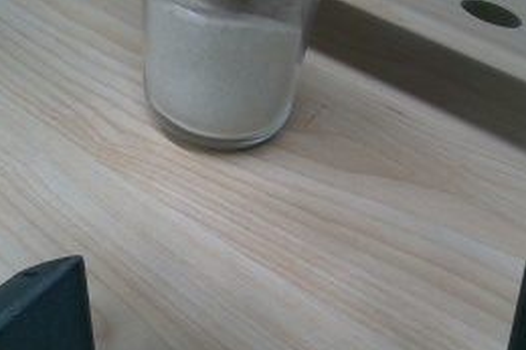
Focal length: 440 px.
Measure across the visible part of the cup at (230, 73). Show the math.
Actual size ≈ 6.3 cm
Endpoints: (144, 73), (296, 73)
Size in pixels = 296 - 144 = 152 px
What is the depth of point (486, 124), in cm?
25.6
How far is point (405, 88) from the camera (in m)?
0.269
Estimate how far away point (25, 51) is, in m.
0.223
